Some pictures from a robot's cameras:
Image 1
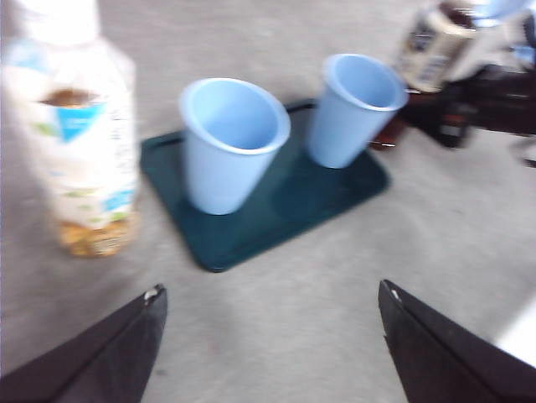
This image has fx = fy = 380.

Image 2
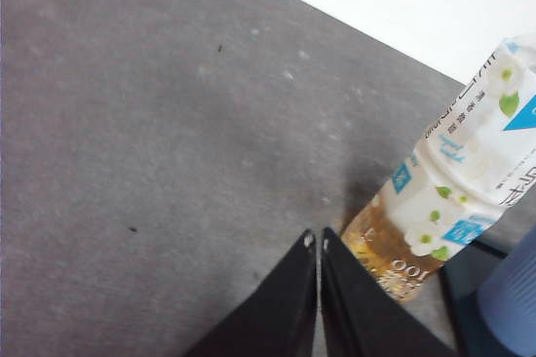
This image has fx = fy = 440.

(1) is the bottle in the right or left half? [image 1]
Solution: Left.
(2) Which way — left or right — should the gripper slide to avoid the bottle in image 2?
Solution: Left.
